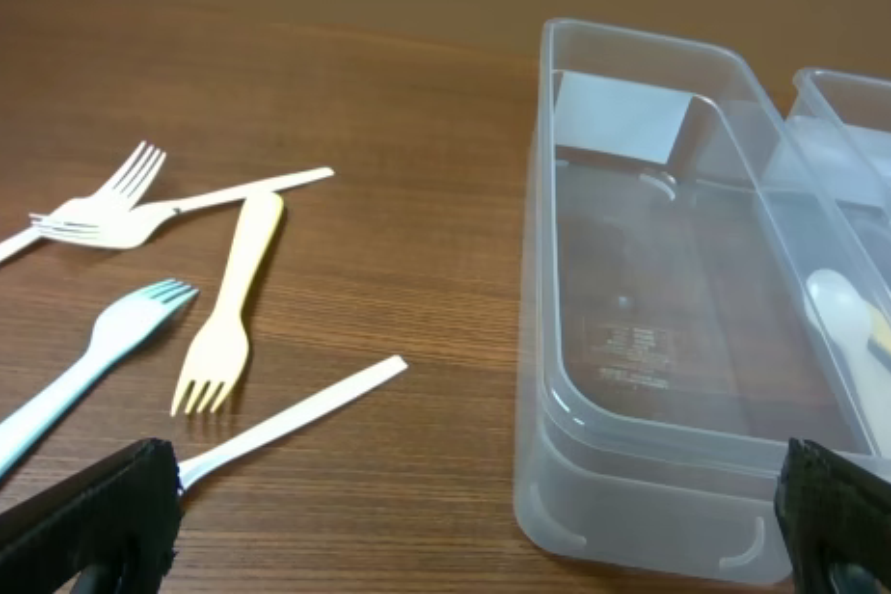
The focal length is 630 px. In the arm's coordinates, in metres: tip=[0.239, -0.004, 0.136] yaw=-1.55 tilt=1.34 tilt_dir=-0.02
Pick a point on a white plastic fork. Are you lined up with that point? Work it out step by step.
White plastic fork: pixel (122, 189)
Spot straight below the gripper: below the image
Offset right in the image ≈ -0.185 m
Offset up in the image ≈ 0.244 m
Image right, in the arm's axes = (cos(yaw), sin(yaw)) = (cos(-1.55), sin(-1.55)) = (0.021, -1.000)
Image up, in the arm's axes = (-sin(yaw), cos(yaw)) = (1.000, 0.021)
Move = offset right · image right + offset up · image up = -0.185 · (0.021, -1.000) + 0.244 · (1.000, 0.021) = (0.240, 0.190) m
New position = tip + move = (0.239, -0.004) + (0.240, 0.190) = (0.479, 0.186) m
Distance to move = √(0.240² + 0.190²) = 0.306 m
Lined up (within 0.02 m)? 0.306 ≥ 0.02, so no
